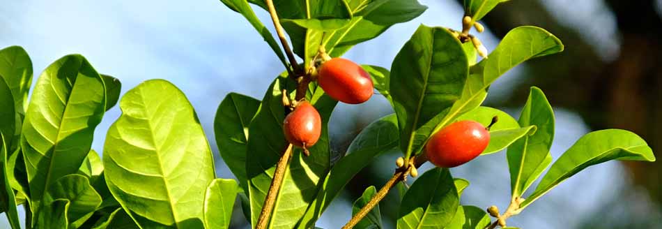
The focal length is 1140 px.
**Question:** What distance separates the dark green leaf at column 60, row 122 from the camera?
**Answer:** 44.6 cm

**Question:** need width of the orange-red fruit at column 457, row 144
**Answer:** 1.5 cm

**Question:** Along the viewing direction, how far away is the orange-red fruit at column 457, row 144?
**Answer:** 40.8 cm

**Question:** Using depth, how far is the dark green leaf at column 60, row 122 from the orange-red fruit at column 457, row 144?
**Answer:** 15.6 cm

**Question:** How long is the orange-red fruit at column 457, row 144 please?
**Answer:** 2.4 cm

